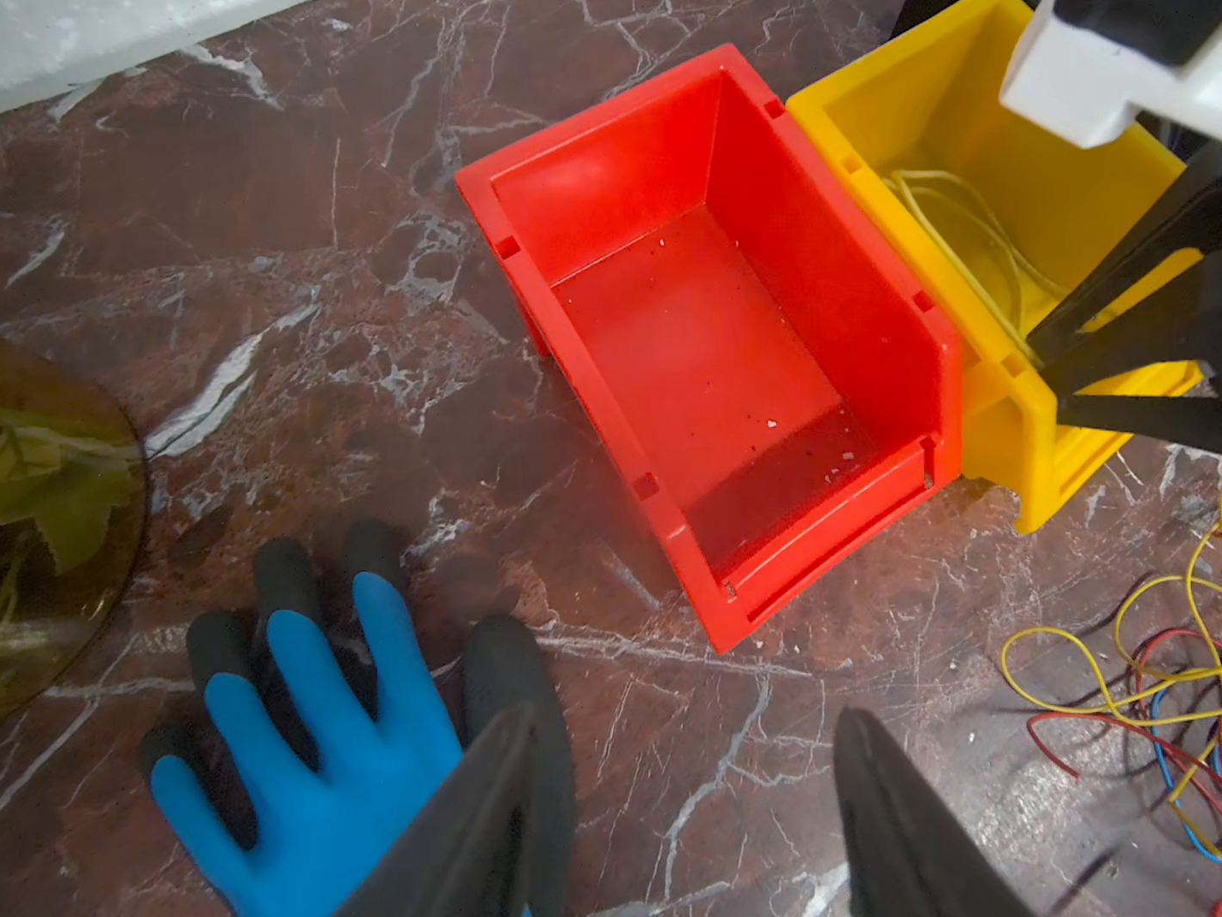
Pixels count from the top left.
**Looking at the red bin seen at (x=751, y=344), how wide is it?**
approx. 11.9 centimeters

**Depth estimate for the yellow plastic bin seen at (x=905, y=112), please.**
approx. 27.6 centimeters

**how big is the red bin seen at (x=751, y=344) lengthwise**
approx. 18.2 centimeters

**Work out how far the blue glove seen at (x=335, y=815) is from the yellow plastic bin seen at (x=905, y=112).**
approx. 35.2 centimeters

